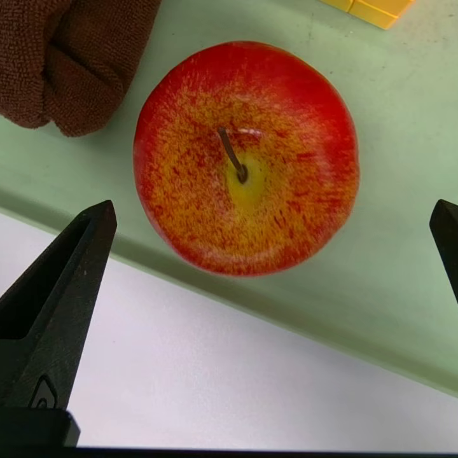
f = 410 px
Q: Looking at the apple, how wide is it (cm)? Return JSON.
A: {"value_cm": 6.9}
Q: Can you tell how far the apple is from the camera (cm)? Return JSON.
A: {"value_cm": 12.8}
